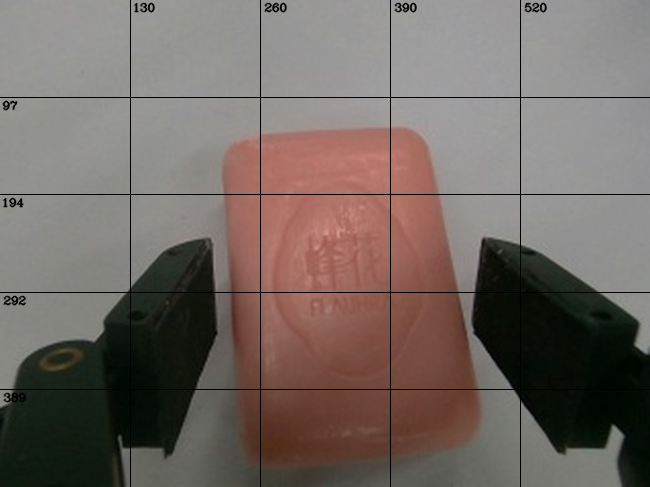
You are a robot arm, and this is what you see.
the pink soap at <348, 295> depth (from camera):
3.8 in.
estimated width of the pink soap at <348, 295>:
2.0 in.
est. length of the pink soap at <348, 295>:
2.9 in.
